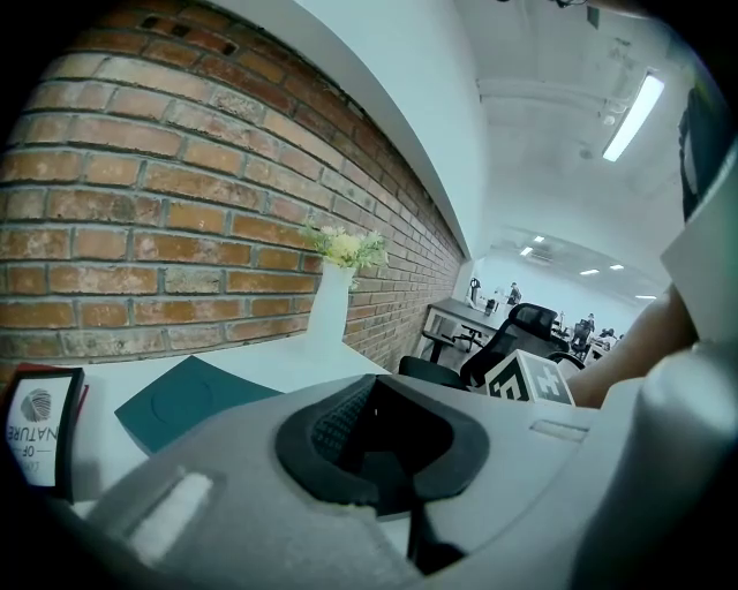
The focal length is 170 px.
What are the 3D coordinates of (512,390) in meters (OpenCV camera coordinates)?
(0.130, 0.093, 0.123)

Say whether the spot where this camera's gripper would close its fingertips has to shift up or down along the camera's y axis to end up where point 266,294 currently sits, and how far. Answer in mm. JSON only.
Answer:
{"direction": "up", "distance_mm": 44}

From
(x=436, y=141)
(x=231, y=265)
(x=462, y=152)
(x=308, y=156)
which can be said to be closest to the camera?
(x=231, y=265)

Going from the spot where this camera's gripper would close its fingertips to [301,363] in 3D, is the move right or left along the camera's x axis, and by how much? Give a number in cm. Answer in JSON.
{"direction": "left", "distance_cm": 17.4}

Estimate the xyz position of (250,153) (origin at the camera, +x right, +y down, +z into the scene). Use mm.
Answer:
(-240, -271, 250)

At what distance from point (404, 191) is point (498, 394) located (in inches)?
31.41

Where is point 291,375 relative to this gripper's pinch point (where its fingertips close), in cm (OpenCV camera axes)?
(-18.0, 12.7, 21.9)

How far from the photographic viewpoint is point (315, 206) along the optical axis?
414mm

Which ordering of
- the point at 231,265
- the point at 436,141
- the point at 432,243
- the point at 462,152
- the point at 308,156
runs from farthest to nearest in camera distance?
1. the point at 432,243
2. the point at 462,152
3. the point at 436,141
4. the point at 308,156
5. the point at 231,265

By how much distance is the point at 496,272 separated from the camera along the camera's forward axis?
4119 mm

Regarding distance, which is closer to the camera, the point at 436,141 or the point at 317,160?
the point at 317,160

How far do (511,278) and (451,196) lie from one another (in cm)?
451.3

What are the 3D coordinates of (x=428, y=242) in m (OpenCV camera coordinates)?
(0.382, -0.327, 1.134)

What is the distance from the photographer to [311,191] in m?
0.39

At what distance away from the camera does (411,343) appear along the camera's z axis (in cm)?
154.0

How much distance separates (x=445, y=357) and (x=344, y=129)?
2.65 metres

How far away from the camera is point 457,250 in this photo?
2023 millimetres

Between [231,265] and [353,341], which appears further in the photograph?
[353,341]

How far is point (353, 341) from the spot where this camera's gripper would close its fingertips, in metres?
0.67

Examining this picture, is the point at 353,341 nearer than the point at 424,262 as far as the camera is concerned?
Yes

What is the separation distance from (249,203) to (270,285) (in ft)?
0.62

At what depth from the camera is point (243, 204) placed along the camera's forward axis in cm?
28.1

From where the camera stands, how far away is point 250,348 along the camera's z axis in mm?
361

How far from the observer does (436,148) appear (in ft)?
1.76

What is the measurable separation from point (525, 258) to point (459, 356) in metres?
3.44

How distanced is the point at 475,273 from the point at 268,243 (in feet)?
10.42

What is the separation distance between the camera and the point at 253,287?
0.35m
